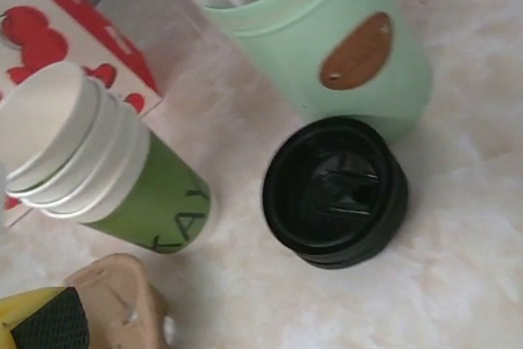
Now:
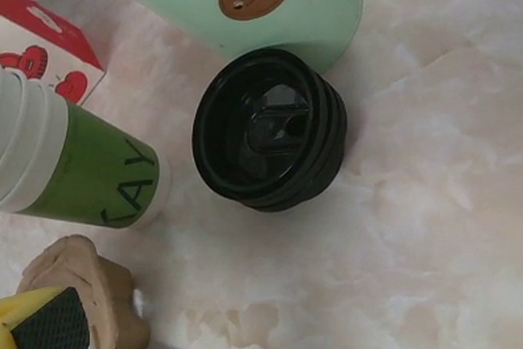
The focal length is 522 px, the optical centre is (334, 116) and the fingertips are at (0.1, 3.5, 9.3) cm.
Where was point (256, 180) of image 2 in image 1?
[317, 237]
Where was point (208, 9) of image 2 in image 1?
[307, 76]
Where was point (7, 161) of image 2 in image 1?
[94, 177]
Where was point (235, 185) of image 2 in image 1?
[297, 238]
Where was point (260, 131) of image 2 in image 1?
[326, 191]
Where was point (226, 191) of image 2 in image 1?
[288, 241]
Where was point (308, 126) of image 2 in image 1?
[379, 199]
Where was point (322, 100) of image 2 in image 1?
[395, 177]
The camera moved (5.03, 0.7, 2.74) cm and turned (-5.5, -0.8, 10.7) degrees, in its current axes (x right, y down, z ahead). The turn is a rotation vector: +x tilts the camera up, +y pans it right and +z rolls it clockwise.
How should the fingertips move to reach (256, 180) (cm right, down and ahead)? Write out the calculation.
In image 1: (317, 237)
Lens distortion: small
With the camera's turn undone = (317, 237) rotated by (5.5, 0.8, -10.7) degrees = (342, 186)
Shift in x = 342 - 256 = 86 px
Pixels from centre = 342 - 334 = 8 px
Depth = (focal length × move right - pixels from centre × move ahead) / shift = (522 × 5.03 - 8 × 2.74) / 86 = (2625.66 - 21.92) / 86 = 2603.74 / 86 = 30.3 cm
Right of the camera = (x - centre x) × depth / focal length = (256 - 334) × 30.3 / 522 = -4.5 cm
Down from the camera = (y - centre y) × depth / focal length = (180 - 116) × 30.3 / 522 = 3.7 cm
From the fingertips = (right, down, depth) - fingertips = (-4.5, 3.7, 30.3) - (0.1, 3.5, 9.3) = (-4.6, 0.2, 21.0) cm
Between the fingers? no
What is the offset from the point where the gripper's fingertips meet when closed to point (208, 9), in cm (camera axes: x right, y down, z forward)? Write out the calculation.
In image 1: (307, 76)
Lens distortion: small
With the camera's turn undone = (307, 76) rotated by (5.5, 0.8, -10.7) degrees = (302, 31)
Shift in x = 302 - 208 = 94 px
Pixels from centre = 302 - 334 = -32 px
Depth = (focal length × move right - pixels from centre × move ahead) / shift = (522 × 5.03 - (-32) × 2.74) / 94 = (2625.66 - (-87.68)) / 94 = 2713.34 / 94 = 28.9 cm
Right of the camera = (x - centre x) × depth / focal length = (208 - 334) × 28.9 / 522 = -7.0 cm
Down from the camera = (y - centre y) × depth / focal length = (9 - 116) × 28.9 / 522 = -5.9 cm
From the fingertips = (right, down, depth) - fingertips = (-7.0, -5.9, 28.9) - (0.1, 3.5, 9.3) = (-7.1, -9.4, 19.6) cm
Between the fingers? no
